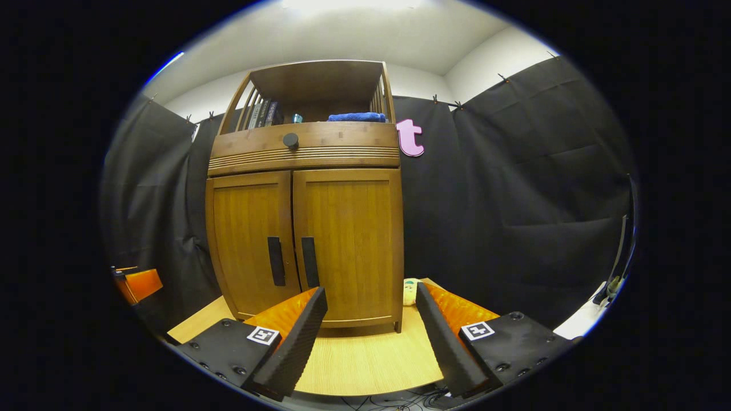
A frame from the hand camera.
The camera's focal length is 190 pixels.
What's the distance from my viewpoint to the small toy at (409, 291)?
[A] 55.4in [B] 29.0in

B

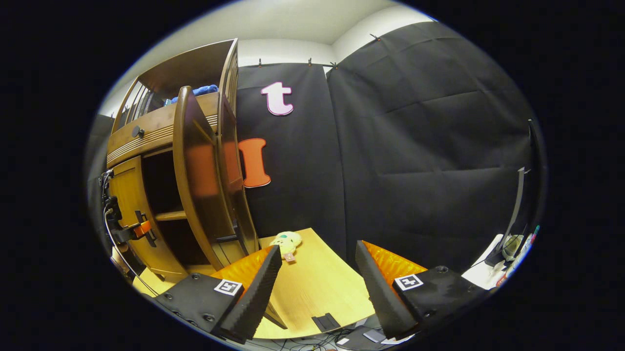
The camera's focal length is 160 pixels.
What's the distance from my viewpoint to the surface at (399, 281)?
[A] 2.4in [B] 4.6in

A

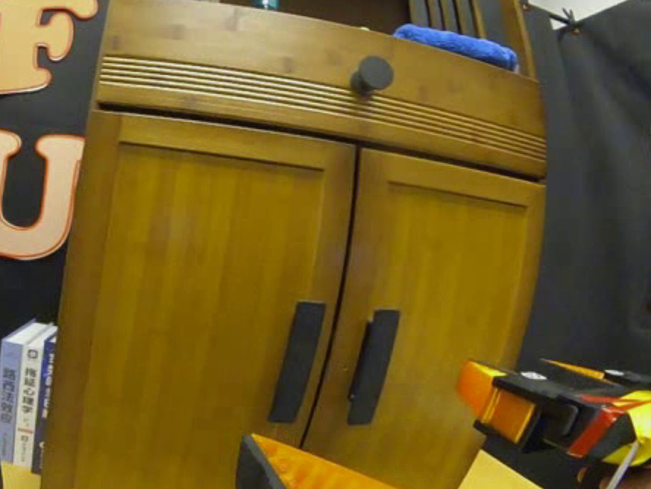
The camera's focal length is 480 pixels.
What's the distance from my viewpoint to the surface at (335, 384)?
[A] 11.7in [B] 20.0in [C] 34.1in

B

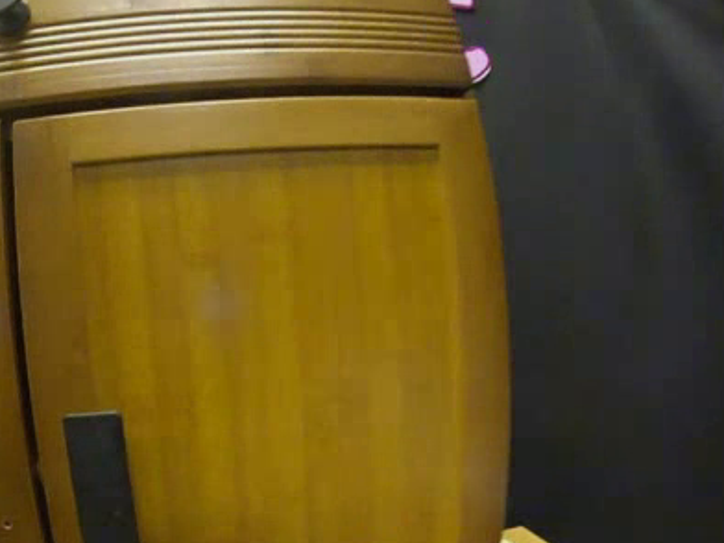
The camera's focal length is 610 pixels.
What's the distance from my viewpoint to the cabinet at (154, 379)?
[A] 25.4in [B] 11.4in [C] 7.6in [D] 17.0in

B

